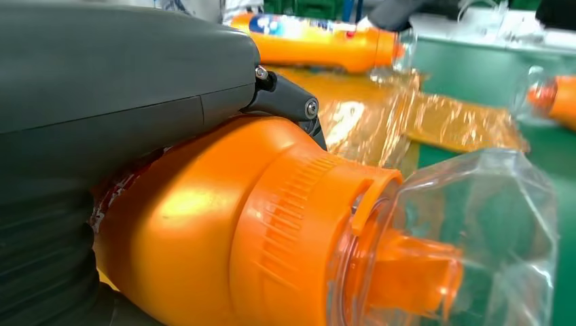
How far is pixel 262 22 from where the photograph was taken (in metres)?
0.474

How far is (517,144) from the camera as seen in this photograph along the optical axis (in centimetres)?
32.8

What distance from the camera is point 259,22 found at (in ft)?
1.559
